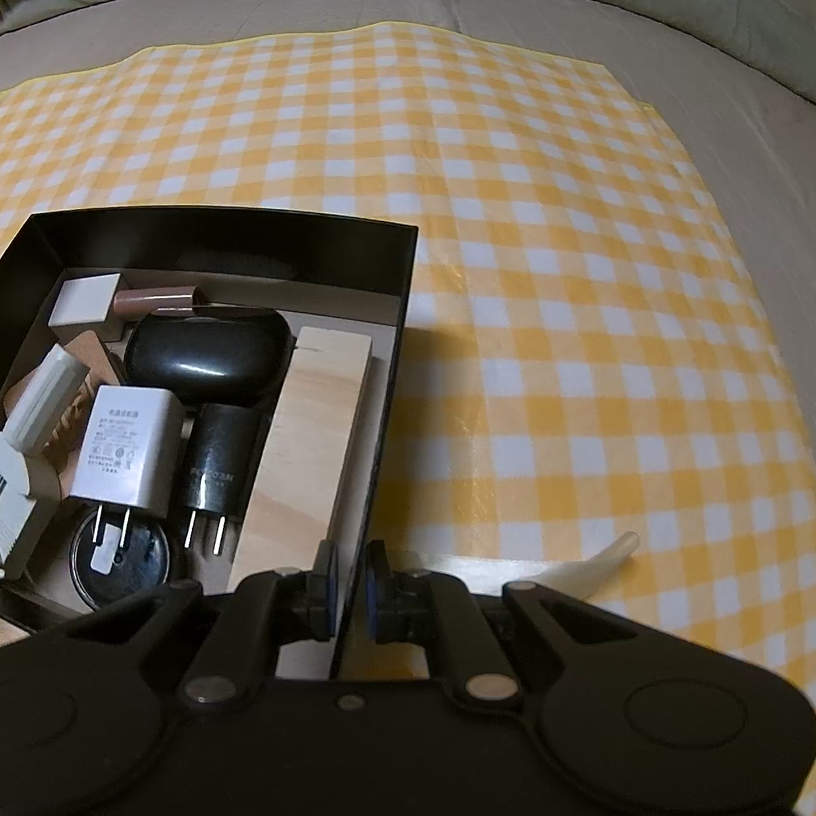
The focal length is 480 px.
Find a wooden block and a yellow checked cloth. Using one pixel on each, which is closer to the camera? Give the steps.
Wooden block: at (292, 503), depth ~ 17.8 cm
Yellow checked cloth: at (593, 382), depth ~ 21.5 cm
Compare the depths: 17.8 < 21.5
Closer to the camera: wooden block
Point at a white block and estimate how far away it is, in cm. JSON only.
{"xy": [85, 300], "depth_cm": 21.3}
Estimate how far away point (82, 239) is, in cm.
19.8
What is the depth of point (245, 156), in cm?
28.1
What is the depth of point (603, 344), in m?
0.222
